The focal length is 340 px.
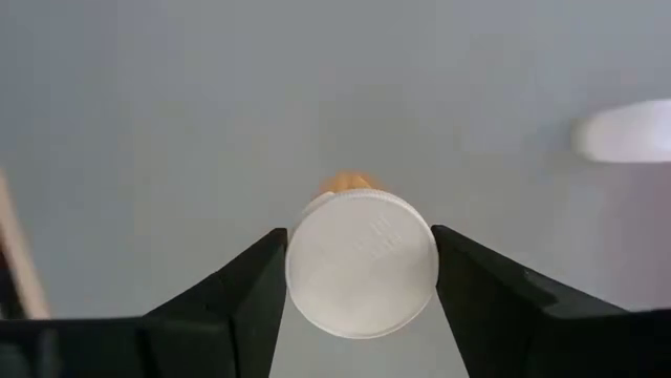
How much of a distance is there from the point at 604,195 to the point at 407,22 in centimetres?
16.0

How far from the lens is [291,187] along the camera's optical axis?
224 mm

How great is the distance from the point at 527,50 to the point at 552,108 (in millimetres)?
37

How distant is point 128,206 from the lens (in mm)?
237

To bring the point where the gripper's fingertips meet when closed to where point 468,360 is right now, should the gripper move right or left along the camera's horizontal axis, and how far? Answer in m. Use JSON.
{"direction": "right", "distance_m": 0.023}

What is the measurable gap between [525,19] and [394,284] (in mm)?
188

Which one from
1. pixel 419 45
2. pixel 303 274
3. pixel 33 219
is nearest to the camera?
pixel 303 274

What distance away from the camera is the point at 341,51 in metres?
0.209

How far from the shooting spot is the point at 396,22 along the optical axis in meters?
0.204

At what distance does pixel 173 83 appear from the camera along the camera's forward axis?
222 millimetres

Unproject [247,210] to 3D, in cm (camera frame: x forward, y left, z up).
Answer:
(22.9, 5.8, -1.6)

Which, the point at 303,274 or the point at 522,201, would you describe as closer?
the point at 303,274

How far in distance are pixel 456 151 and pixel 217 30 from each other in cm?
16.9

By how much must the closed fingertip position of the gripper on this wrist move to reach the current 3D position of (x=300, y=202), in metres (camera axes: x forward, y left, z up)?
(0.116, 0.033, 0.008)

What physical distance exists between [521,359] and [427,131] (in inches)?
6.43

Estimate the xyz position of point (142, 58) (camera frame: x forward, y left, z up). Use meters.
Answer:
(0.222, 0.126, 0.084)

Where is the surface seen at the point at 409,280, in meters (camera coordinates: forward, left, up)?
(0.093, -0.021, -0.026)

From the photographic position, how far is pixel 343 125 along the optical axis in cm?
21.5

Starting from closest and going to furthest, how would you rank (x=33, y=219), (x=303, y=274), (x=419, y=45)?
(x=303, y=274) < (x=419, y=45) < (x=33, y=219)

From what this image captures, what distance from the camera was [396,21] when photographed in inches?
8.02

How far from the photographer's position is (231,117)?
221 millimetres

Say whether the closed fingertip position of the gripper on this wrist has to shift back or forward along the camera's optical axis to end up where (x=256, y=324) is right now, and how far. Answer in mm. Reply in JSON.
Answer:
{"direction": "back", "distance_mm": 37}

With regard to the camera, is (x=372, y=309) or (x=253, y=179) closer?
(x=372, y=309)

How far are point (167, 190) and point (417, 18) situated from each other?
0.196 m

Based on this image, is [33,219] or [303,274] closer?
[303,274]

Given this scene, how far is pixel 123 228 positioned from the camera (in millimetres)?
240

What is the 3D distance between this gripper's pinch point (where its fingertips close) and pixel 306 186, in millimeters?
119
